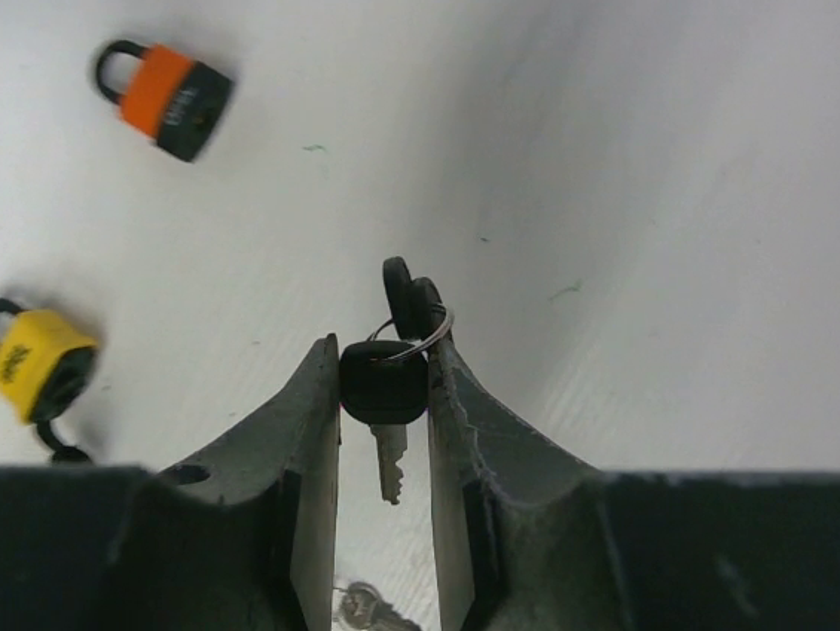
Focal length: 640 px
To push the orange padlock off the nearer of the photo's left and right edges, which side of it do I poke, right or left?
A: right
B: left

A

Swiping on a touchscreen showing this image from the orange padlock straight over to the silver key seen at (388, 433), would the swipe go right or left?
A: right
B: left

A

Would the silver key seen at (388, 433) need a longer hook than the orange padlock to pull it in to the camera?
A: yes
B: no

B

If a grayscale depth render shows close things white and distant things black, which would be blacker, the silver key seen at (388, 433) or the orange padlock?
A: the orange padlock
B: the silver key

A

